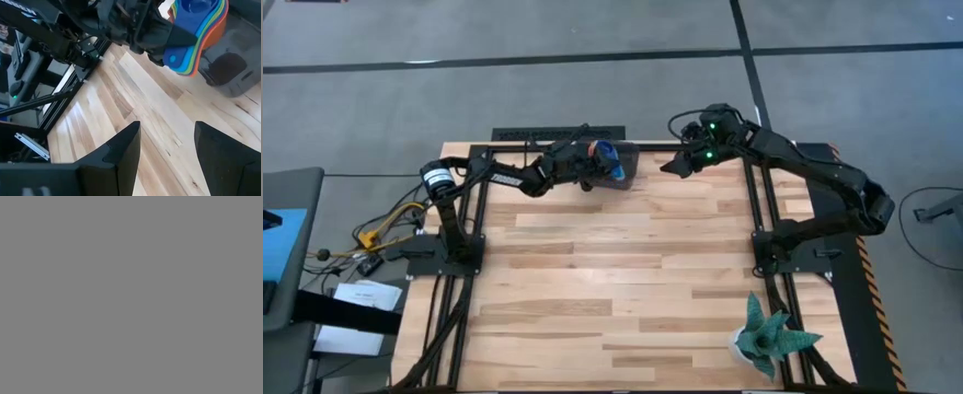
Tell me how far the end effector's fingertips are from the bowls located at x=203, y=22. 0.185 m away.
